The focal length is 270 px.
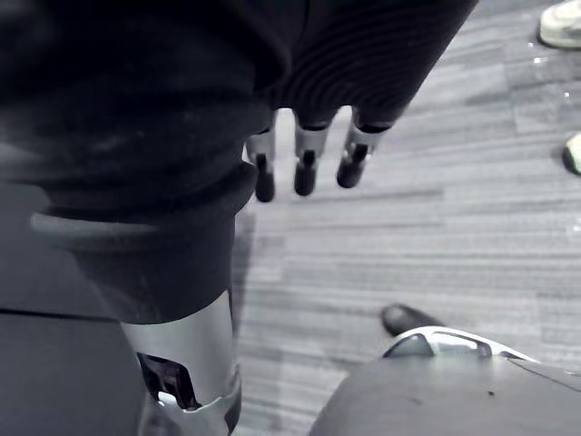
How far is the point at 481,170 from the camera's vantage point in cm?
57.8

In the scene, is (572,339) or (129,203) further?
(572,339)

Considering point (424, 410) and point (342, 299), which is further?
point (342, 299)

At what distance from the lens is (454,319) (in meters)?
0.51

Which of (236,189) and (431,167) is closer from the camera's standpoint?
(236,189)

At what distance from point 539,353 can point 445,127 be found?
19.02 inches

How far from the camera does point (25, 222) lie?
0.27 metres

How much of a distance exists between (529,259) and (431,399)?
1.719 feet

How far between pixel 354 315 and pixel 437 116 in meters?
0.50

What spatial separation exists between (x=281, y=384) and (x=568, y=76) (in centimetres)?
90.1

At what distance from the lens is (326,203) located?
0.69m

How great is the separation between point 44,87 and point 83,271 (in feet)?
0.13

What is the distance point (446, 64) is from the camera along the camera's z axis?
2.250 feet

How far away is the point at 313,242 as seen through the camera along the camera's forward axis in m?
0.67

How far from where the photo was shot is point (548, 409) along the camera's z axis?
126 millimetres

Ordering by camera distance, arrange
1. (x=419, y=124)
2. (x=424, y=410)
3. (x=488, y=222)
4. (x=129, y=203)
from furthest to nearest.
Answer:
(x=419, y=124)
(x=488, y=222)
(x=424, y=410)
(x=129, y=203)

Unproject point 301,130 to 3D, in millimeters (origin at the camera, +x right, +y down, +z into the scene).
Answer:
(9, -46, 128)

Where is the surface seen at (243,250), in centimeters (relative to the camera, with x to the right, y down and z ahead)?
(-10.6, 5.7, 73.6)

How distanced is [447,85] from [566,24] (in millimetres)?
240

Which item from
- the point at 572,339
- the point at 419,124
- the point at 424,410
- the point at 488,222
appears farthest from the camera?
the point at 419,124

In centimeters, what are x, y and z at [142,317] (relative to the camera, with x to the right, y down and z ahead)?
(-3.3, 2.1, 6.5)

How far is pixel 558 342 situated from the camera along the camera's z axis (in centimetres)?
44.8

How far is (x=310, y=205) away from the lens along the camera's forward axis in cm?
70.4
